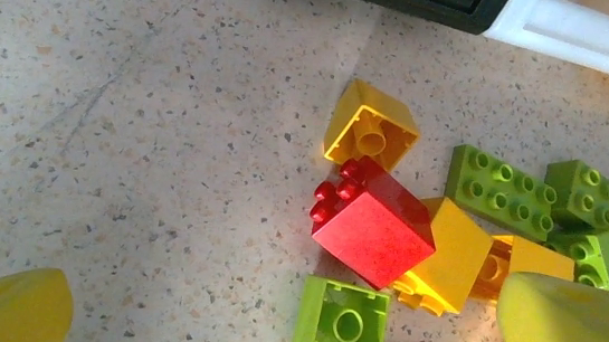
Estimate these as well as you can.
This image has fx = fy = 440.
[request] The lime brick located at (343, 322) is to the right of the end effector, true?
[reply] Yep.
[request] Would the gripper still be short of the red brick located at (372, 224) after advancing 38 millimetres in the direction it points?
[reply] Yep.
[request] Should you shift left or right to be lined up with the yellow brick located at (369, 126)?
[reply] Right.
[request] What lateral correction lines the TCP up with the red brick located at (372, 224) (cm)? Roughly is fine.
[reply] 3 centimetres to the right.
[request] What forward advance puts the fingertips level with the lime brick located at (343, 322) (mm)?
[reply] 56 millimetres.
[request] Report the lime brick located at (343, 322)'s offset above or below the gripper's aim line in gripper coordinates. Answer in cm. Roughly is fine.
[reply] 8 centimetres down.
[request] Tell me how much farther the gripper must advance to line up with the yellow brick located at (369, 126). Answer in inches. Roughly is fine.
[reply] 4 inches.
